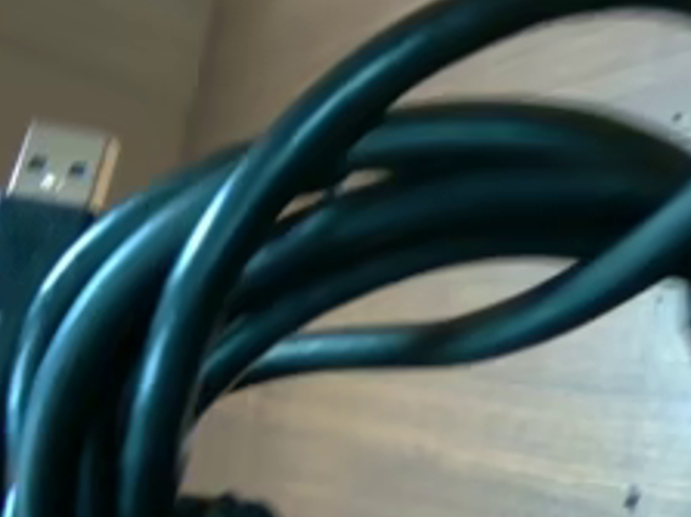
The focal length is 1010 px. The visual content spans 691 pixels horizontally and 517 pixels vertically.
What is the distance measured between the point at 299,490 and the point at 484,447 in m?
0.192

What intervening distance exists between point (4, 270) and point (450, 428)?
41.3 centimetres

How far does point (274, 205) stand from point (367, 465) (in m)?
0.525

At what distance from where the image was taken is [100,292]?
0.356 ft

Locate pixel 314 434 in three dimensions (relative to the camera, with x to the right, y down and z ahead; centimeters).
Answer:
(-1.7, 11.5, 66.9)

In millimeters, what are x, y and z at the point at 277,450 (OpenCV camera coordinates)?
(-43, 132, 706)

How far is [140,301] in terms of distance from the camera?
108mm

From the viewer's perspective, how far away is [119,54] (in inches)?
38.20

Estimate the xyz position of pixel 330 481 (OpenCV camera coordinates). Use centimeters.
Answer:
(-0.7, 14.0, 63.7)

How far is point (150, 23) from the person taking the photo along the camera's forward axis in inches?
38.66

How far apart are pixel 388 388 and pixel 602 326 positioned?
17.8cm

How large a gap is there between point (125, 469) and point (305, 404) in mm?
580

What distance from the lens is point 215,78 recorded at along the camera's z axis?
3.173ft

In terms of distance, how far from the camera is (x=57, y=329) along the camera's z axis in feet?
0.374

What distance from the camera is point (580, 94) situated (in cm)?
51.6

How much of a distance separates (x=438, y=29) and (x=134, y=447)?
5.3 centimetres

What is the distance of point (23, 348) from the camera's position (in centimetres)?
12.0

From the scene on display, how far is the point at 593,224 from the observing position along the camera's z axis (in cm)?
9.5
